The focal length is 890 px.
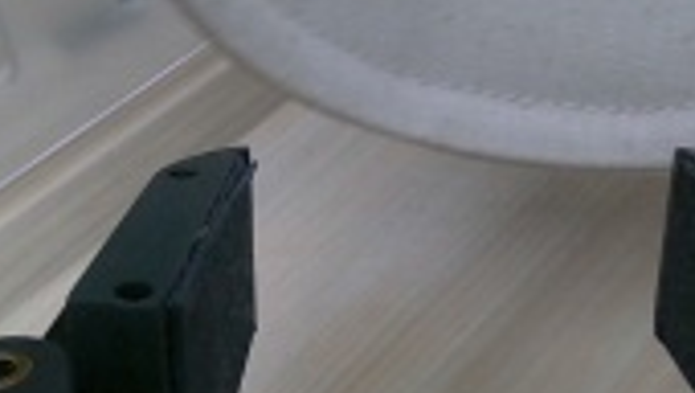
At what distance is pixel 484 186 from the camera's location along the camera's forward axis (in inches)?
8.55

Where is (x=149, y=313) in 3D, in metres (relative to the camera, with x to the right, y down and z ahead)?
(-0.016, 0.010, 0.074)

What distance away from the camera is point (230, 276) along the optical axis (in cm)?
9.3

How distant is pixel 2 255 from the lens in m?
0.212

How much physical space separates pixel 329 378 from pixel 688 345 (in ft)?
0.341

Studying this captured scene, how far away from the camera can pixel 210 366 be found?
8.3 centimetres

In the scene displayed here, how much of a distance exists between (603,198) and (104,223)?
0.120 metres

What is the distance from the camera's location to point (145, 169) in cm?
22.6

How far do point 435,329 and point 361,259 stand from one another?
2.5 centimetres

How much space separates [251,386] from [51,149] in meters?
0.085

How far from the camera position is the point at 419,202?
0.215m

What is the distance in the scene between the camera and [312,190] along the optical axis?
8.63 inches

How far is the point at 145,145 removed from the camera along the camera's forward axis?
231 millimetres

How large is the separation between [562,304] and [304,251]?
0.197ft

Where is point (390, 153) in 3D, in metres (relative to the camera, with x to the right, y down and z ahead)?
(0.011, -0.011, 0.225)

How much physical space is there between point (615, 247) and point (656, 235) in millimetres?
11

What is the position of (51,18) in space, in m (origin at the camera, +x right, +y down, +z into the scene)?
(-0.067, -0.040, 0.207)

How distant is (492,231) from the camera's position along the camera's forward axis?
0.209m
